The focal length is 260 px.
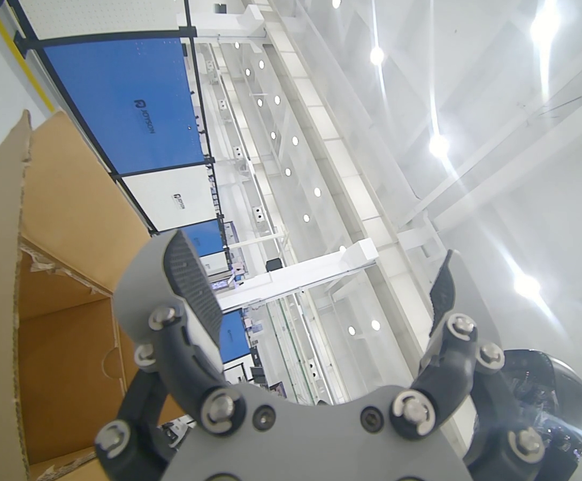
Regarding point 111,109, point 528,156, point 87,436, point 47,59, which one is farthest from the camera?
point 528,156

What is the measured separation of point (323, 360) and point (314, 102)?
660.9cm

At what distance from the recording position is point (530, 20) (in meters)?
2.39

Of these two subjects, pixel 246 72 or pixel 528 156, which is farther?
pixel 246 72

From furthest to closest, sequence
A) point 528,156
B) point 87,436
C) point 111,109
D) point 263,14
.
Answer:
point 263,14, point 528,156, point 111,109, point 87,436

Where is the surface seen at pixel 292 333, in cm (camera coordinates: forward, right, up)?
(722.6, 4.5, -261.6)

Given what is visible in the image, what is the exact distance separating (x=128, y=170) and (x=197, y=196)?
88.4cm

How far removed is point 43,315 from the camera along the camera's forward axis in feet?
1.45

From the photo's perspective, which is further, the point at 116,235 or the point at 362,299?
the point at 362,299

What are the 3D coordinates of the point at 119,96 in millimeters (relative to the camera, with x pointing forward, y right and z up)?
(2130, -1406, 1176)

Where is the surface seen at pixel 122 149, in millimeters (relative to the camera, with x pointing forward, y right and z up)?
(2584, -1646, 886)

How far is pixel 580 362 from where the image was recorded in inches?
110.76

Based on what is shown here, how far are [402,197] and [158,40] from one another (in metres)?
4.47

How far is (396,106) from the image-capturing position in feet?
14.92

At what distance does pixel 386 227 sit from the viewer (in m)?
5.38

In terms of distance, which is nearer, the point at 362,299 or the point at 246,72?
the point at 362,299

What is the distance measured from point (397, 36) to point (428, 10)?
0.66 m

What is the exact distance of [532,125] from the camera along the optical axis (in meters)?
2.80

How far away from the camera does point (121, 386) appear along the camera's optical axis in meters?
0.41

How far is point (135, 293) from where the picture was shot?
0.284 feet

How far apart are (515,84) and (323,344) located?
6646 mm

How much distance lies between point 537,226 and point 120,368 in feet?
14.54

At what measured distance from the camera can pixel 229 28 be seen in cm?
662.1
